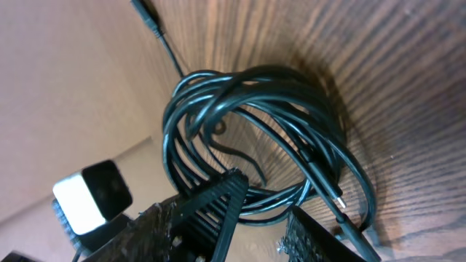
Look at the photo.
Tell me the distance between pixel x=442, y=92 and pixel x=370, y=17.
A: 6.1 cm
B: 3.3 cm
Answer: B
Tell me the distance between pixel x=318, y=39 and pixel x=65, y=63.
A: 58.4 cm
B: 117.6 cm
Answer: A
Tell me the distance between pixel x=107, y=50 and pixel x=333, y=193.
A: 59.6 cm
B: 29.7 cm
Answer: A
